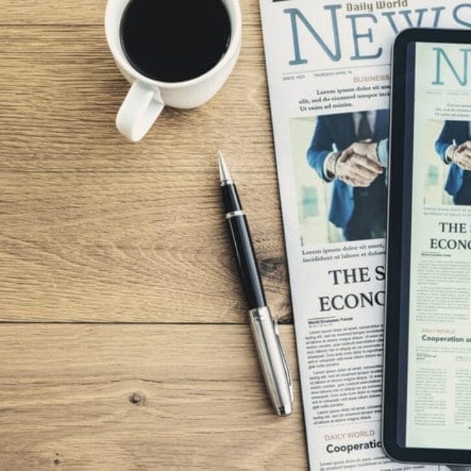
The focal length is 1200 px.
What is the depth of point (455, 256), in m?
0.666
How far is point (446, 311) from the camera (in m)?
0.667
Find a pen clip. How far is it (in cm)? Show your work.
Position in the image: (284, 360)
Opposite edges: (273, 319), (293, 400)
Size in pixels = sqrt((293 - 273)**2 + (400 - 319)**2) = 83 px
Physical size ~ 4.6 cm
Depth = focal length * physical size / size in pixels = 1200 * 4.6 / 83 = 66.5 cm
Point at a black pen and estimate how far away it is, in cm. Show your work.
Position in the image: (256, 300)
Opposite edges: (219, 154), (287, 414)
Size in pixels = sqrt((287 - 219)**2 + (414 - 154)**2) = 269 px
Physical size ~ 14.8 cm
Depth = focal length * physical size / size in pixels = 1200 * 14.8 / 269 = 66.0 cm
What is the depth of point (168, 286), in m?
0.672
